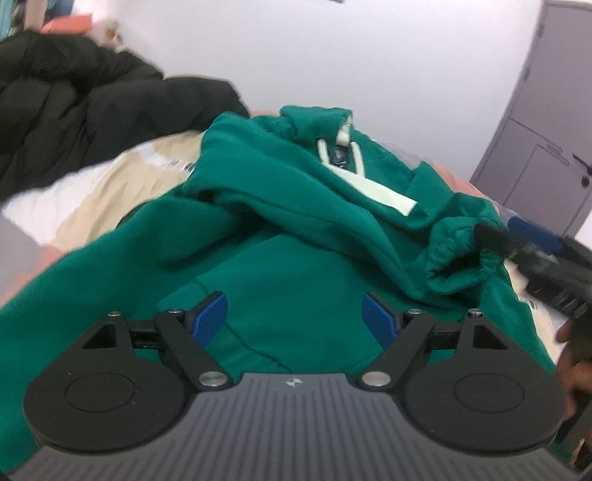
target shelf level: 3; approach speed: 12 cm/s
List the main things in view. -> Green garment, black puffy item, patterned bedding, grey door, gripper, hand
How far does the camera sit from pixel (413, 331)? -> 0.082 m.
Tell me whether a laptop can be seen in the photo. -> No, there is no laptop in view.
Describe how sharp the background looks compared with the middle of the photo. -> Slightly softer and blurrier
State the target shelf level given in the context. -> The target shelf level is 3.
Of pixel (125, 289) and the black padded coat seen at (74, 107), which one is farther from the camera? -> The black padded coat seen at (74, 107).
